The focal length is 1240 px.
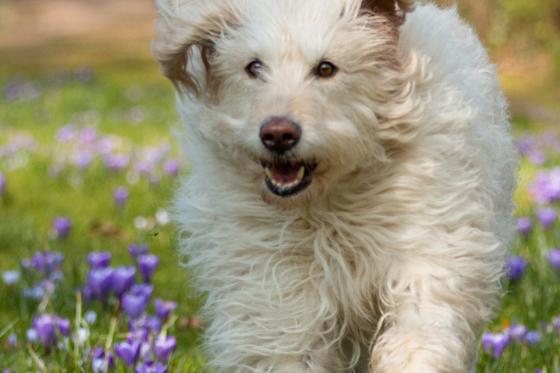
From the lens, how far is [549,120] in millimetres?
14186

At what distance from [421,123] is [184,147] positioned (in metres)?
0.78

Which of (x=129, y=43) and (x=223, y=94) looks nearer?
(x=223, y=94)

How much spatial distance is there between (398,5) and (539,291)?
227 centimetres

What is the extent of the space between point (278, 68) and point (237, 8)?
0.29 meters

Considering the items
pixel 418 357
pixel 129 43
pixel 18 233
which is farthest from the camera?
pixel 129 43

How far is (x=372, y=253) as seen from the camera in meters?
3.59

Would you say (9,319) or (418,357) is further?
(9,319)

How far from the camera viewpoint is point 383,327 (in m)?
3.68

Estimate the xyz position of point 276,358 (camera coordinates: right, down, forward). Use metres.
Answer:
(-0.01, 0.49, 3.52)

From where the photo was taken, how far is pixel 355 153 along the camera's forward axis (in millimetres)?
3545

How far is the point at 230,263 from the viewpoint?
3.65 m

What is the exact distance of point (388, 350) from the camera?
3.38m

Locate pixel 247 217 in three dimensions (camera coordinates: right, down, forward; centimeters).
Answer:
(-10, 9, 365)

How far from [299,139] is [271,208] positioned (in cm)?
31

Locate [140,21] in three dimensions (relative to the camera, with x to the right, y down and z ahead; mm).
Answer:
(-2784, -3272, 24814)

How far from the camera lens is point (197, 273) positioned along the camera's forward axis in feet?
12.7

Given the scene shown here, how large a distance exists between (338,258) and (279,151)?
0.38m

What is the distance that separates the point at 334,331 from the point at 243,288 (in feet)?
1.00

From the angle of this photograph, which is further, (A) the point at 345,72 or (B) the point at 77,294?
(B) the point at 77,294

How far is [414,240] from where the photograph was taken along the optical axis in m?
3.54

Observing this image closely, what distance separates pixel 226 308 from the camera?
360 centimetres

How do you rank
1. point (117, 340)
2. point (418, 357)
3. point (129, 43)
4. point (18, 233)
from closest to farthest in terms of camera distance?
point (418, 357) < point (117, 340) < point (18, 233) < point (129, 43)
